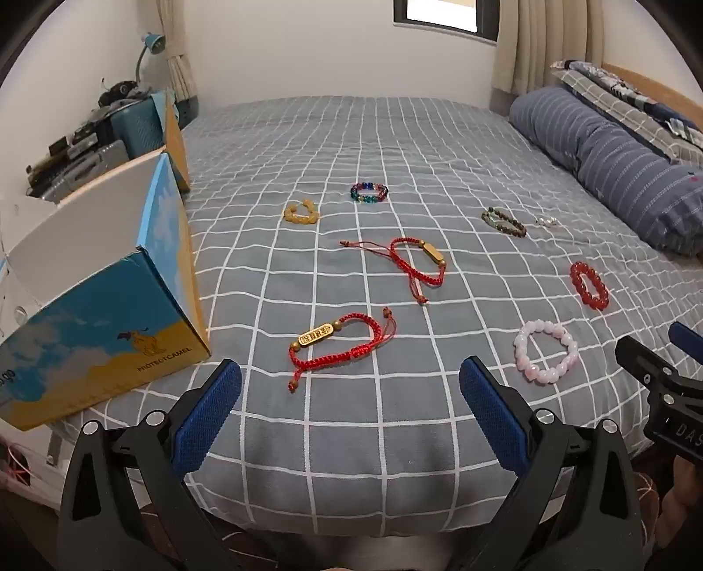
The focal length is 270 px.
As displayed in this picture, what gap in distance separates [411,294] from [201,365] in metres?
0.193

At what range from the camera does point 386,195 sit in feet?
1.269

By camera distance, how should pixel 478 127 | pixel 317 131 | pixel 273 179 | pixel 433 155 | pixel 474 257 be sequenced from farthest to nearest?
pixel 478 127 → pixel 317 131 → pixel 433 155 → pixel 273 179 → pixel 474 257

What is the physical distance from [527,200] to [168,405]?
0.592 meters

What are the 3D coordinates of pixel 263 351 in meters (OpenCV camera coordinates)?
(-0.068, 0.049, 0.202)

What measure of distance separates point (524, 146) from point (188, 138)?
1301mm

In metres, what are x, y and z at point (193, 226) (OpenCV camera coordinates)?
(-0.222, -0.088, 0.330)

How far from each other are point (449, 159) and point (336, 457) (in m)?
0.626

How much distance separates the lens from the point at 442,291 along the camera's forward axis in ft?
0.805

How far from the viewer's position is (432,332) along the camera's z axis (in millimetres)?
214

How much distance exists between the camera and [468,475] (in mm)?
133

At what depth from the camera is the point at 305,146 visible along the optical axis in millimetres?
616

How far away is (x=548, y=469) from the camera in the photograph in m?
0.041

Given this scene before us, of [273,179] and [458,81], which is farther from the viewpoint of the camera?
[458,81]

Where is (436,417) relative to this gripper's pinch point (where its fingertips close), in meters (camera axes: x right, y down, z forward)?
(0.058, 0.052, 0.030)

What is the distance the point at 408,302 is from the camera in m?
0.239

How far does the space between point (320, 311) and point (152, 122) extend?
3.800 ft

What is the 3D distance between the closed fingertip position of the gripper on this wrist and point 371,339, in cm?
8.4

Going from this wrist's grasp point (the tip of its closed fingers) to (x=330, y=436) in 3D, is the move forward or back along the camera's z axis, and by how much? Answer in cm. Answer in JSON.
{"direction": "forward", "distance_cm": 2.8}

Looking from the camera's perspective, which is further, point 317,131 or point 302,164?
point 317,131

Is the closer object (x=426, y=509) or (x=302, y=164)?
(x=426, y=509)

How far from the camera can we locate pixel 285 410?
170mm

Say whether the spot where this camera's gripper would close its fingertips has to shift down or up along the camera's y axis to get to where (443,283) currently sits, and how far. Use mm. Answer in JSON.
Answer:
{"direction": "up", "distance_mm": 40}

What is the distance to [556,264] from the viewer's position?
27.8cm

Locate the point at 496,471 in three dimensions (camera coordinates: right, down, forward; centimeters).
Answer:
(9.9, 12.3, 13.1)

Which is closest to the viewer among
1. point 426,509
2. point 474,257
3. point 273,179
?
point 426,509

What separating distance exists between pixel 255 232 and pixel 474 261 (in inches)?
10.18
